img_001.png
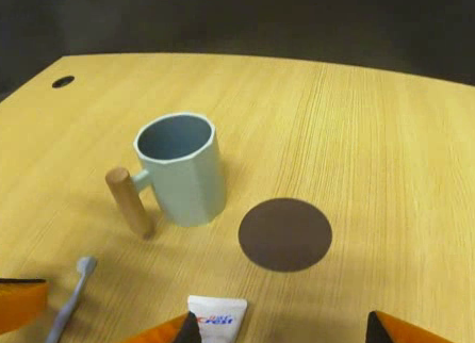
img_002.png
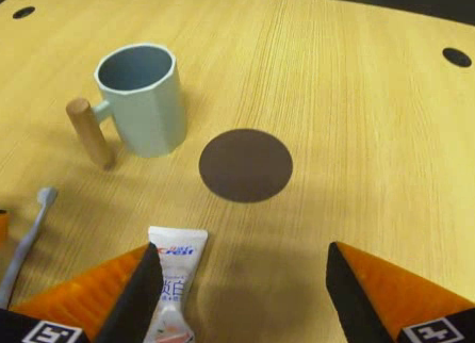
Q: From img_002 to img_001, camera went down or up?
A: up
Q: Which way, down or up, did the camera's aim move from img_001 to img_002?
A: down
